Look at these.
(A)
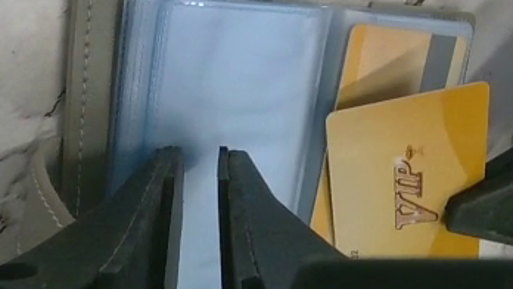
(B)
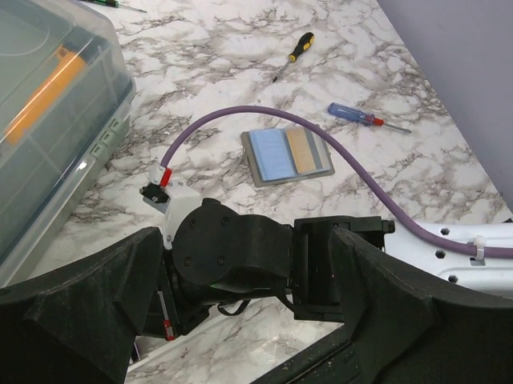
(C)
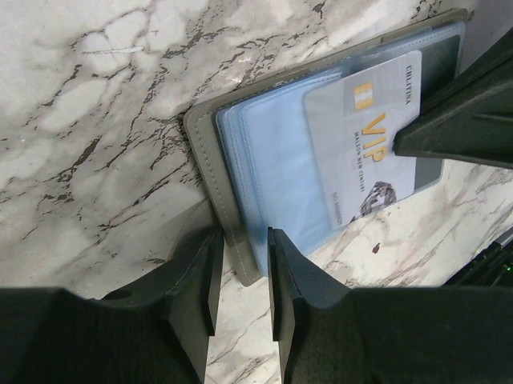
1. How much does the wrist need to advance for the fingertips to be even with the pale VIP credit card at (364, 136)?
Ignoring sideways offset, the pale VIP credit card at (364, 136) is ahead of the fingertips along the tool axis by 1.5 inches.
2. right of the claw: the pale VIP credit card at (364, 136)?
yes
